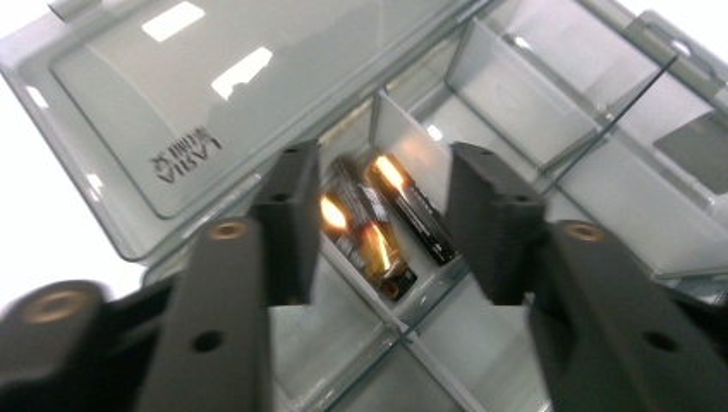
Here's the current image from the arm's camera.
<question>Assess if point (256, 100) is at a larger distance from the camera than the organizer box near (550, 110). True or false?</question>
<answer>True.</answer>
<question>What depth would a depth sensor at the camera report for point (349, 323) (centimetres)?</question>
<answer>It's 14.6 cm away.</answer>
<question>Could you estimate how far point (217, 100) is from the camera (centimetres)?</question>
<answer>16.6 cm, roughly.</answer>
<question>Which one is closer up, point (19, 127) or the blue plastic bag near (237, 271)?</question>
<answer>I can't find the blue plastic bag in this picture.</answer>
